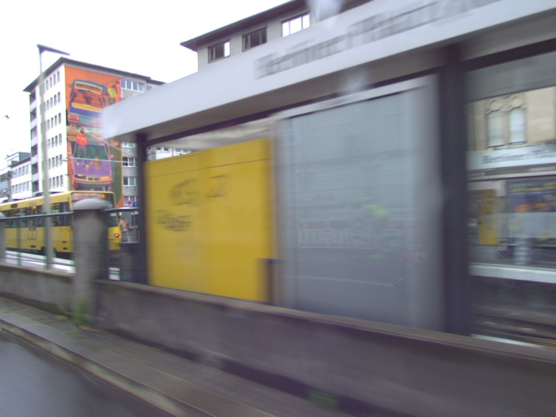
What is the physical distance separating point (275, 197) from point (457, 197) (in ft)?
5.46

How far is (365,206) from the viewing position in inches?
125

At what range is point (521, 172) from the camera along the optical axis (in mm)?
2596

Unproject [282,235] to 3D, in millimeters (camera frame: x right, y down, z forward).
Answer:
(37, 237, 3638)

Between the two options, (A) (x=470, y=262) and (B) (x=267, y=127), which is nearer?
(A) (x=470, y=262)

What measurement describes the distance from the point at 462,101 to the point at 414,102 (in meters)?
0.30

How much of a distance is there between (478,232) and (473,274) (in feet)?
0.87

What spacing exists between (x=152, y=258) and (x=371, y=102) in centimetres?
331

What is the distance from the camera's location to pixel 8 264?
24.9 ft

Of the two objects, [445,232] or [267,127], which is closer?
[445,232]

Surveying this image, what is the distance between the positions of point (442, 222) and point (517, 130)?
0.70 m

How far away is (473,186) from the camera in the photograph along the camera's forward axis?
2.73 metres

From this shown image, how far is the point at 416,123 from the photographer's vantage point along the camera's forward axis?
2.91 meters

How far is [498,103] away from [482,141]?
24 cm

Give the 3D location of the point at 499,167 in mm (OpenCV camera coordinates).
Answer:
(1395, -249, 2663)

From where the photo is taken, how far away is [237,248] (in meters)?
4.11

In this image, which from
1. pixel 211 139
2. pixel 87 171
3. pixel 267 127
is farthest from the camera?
pixel 87 171

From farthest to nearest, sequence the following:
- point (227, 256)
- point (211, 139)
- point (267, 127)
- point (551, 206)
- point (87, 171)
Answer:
point (87, 171), point (211, 139), point (267, 127), point (227, 256), point (551, 206)

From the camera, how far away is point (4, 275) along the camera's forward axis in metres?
7.34

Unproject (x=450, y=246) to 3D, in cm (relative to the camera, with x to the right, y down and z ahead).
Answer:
(115, 25, 278)

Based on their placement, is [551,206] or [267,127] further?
[267,127]

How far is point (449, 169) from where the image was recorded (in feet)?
9.15

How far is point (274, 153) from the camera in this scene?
3906mm
